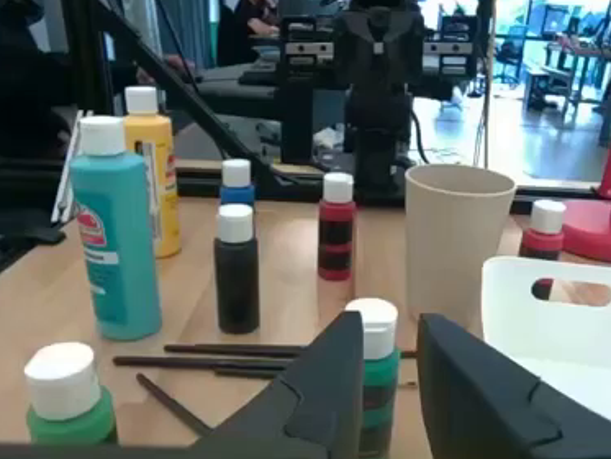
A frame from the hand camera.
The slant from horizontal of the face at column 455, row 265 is 83 degrees.
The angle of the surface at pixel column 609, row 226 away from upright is 87 degrees.
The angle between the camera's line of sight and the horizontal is 23 degrees.
